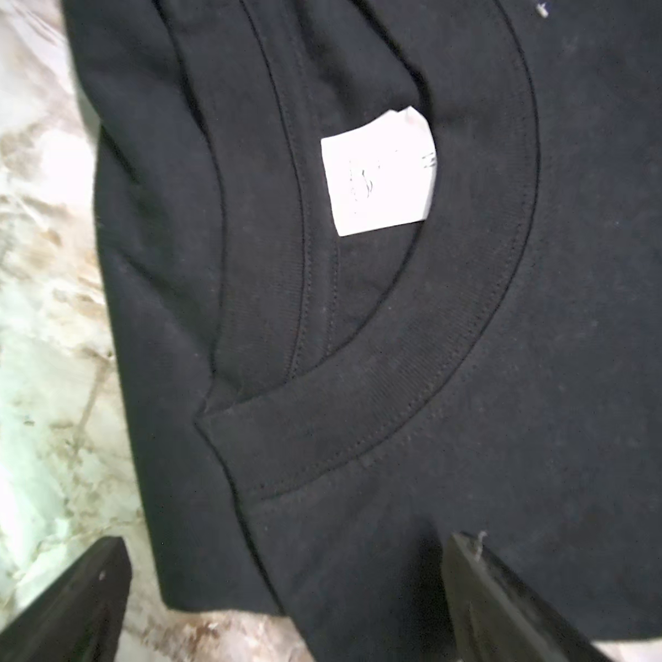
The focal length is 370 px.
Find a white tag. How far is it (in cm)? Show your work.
Location: (379, 159)
Endpoints: (326, 181), (436, 159)
Apparent size = √((436 - 326)² + (181 - 159)²) = 112 px
Physical size ≈ 3.5 cm
Depth = focal length × physical size / apparent size = 370 × 3.5 / 112 = 11.6 cm
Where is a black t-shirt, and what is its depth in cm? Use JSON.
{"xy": [540, 368], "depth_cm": 10.7}
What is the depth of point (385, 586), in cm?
10.7
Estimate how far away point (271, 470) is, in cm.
11.2
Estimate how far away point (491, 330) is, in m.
0.107
